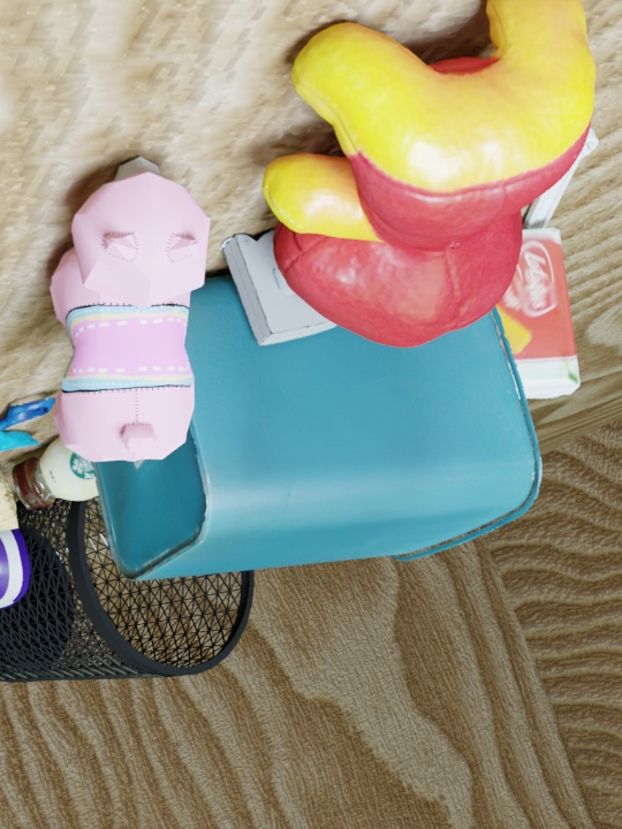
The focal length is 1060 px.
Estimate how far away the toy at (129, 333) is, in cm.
48.7
